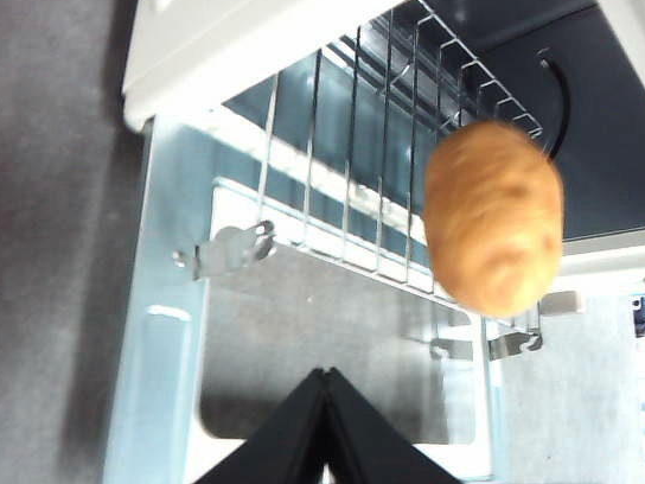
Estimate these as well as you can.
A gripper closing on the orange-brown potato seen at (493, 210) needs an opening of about 7 centimeters.
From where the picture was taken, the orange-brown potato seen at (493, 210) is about 25 centimeters away.
